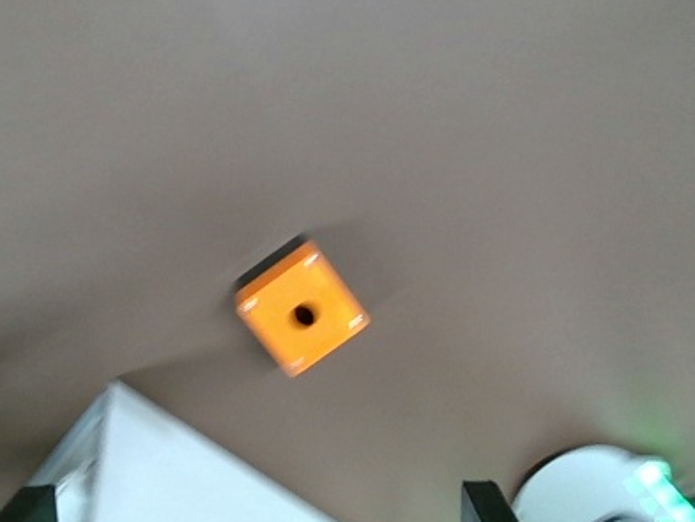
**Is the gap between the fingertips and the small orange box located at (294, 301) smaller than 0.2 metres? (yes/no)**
no

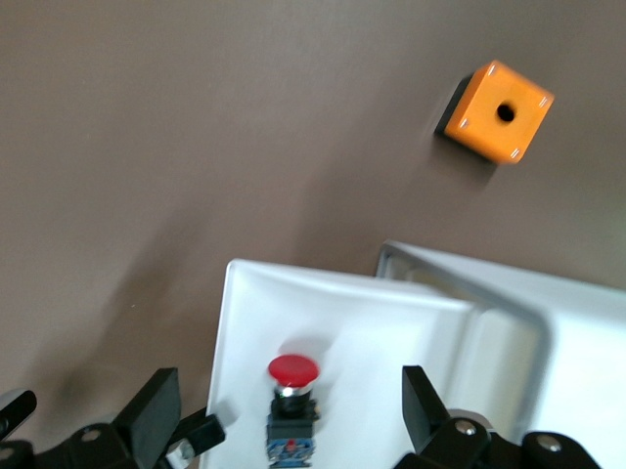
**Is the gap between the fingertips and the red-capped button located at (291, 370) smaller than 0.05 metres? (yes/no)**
no

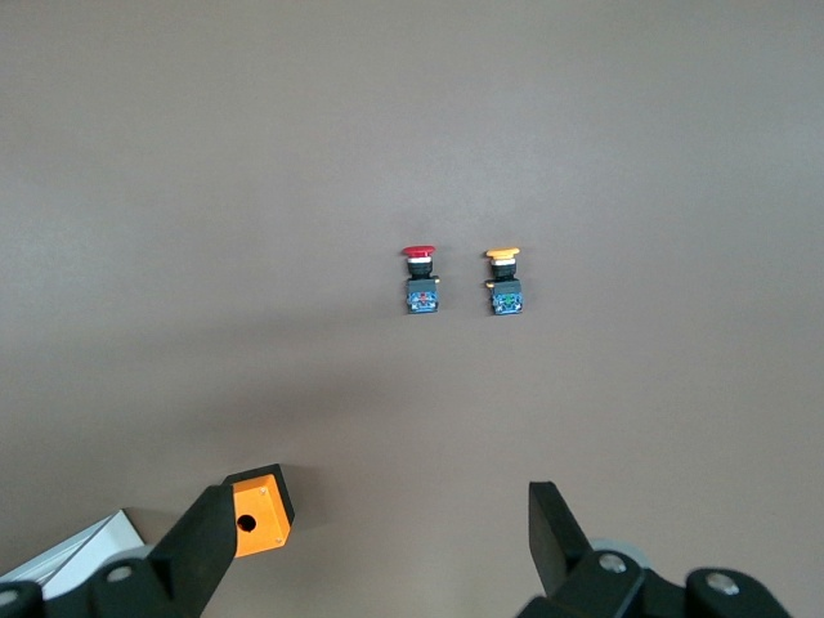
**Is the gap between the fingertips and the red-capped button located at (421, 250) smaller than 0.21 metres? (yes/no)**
no

